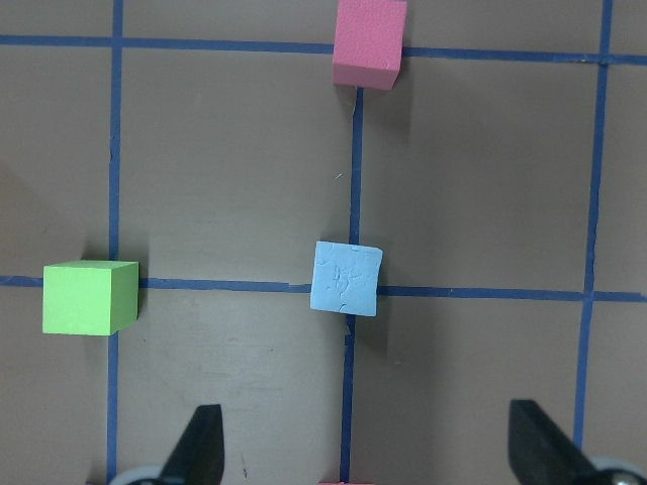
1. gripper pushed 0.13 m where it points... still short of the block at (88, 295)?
Yes
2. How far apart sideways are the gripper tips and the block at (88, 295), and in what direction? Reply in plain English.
The side offset from the fingertips to the block at (88, 295) works out to 22.4 cm left.
